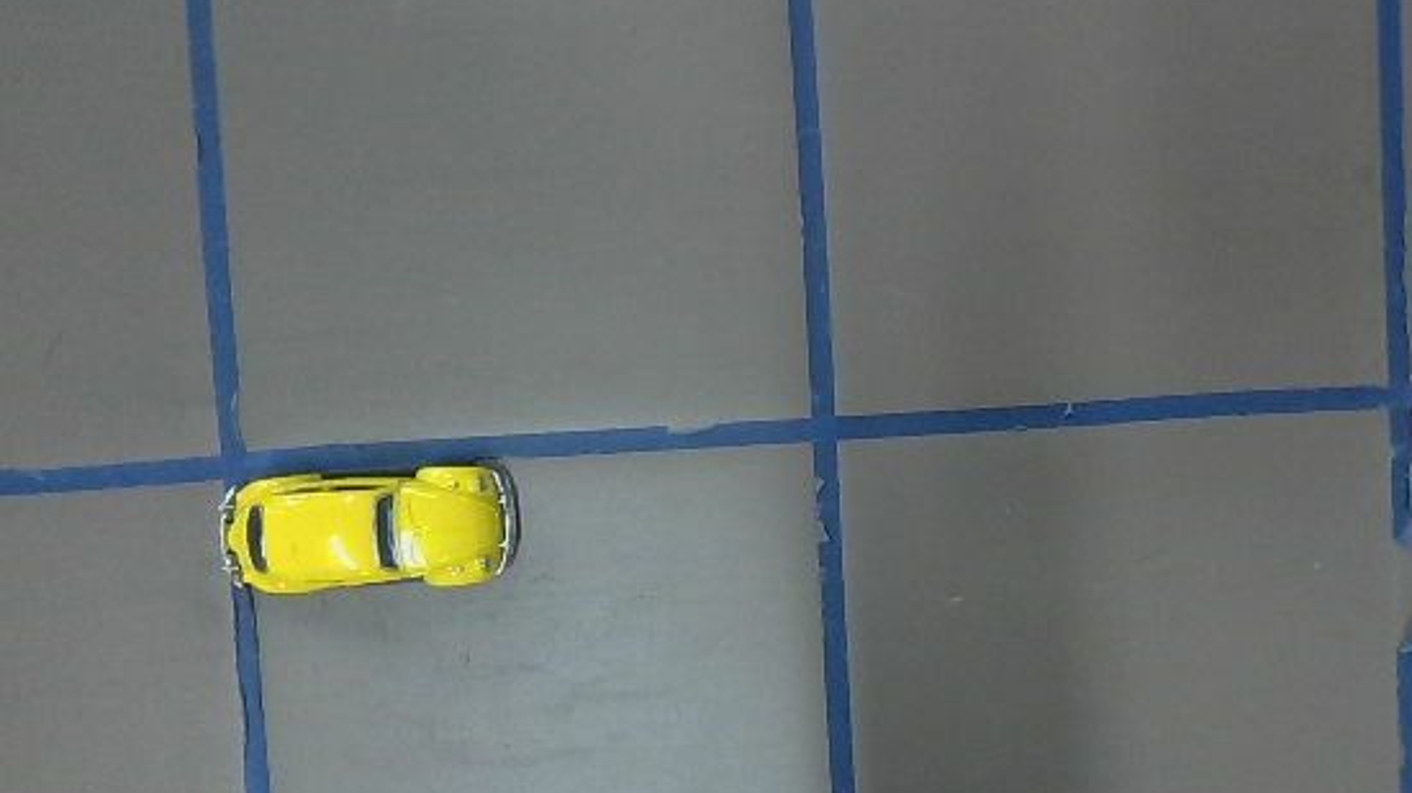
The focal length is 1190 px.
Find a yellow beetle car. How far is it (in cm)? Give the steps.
Pixel: (442, 527)
Edges: (221, 540), (516, 522)
Size in pixels = √((516 - 221)² + (540 - 522)²) = 296 px
Actual size ≈ 11.2 cm
Depth = focal length · actual size / size in pixels = 1190 · 11.2 / 296 = 45.0 cm
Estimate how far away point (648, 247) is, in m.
0.489
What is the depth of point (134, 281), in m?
0.484
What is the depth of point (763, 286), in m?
0.491
